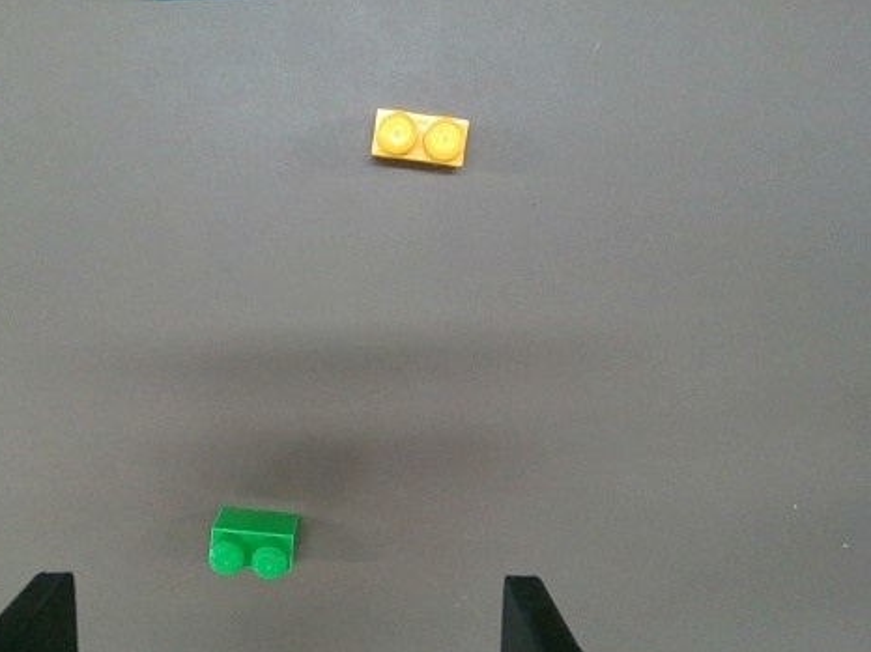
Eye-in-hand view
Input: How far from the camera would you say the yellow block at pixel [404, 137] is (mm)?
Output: Around 474mm
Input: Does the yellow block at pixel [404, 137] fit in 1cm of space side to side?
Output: No
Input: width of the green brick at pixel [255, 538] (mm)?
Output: Around 62mm
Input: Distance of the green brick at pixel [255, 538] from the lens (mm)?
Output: Around 547mm
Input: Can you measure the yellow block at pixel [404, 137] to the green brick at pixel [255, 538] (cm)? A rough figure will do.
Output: Around 31cm
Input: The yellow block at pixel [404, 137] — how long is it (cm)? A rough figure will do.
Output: Around 6cm
